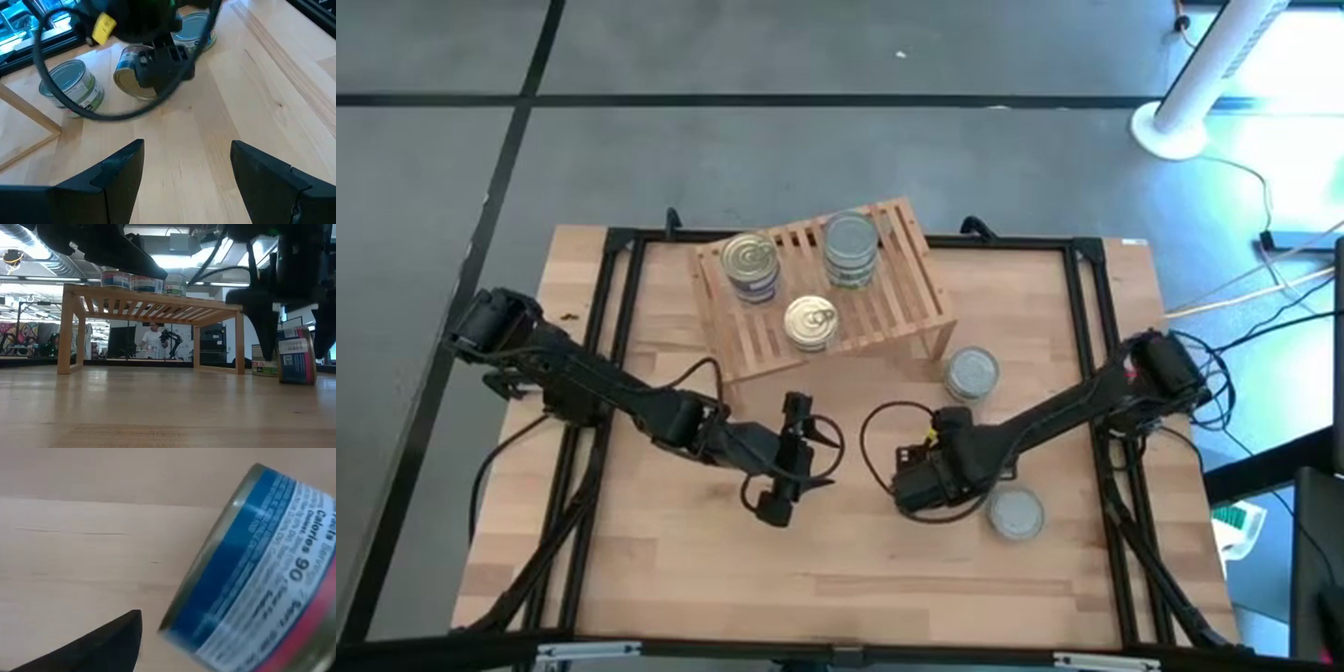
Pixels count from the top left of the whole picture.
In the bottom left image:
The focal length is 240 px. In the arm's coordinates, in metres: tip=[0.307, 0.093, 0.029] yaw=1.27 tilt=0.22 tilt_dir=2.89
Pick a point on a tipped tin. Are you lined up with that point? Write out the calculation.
Tipped tin: at (275, 588)
Spot straight below the gripper: (224, 620)
Gap right in the image ≈ 0.010 m
Gap up in the image ≈ 0.023 m
Image right, in the arm's axes = (cos(yaw), sin(yaw)) = (cos(1.27), sin(1.27)) = (0.296, 0.955)
Image up, in the arm's axes = (-sin(yaw), cos(yaw)) = (-0.955, 0.296)
Move = gap right × image right + gap up × image up = 0.010 × (0.296, 0.955) + 0.023 × (-0.955, 0.296) = (-0.019, 0.016) m
Target = tip + move = (0.307, 0.093) + (-0.019, 0.016) = (0.288, 0.109) m
Distance to move = √((-0.019)² + 0.016²) = 0.025 m
Lined up (within 0.02 m)? 0.025 ≥ 0.02, so no
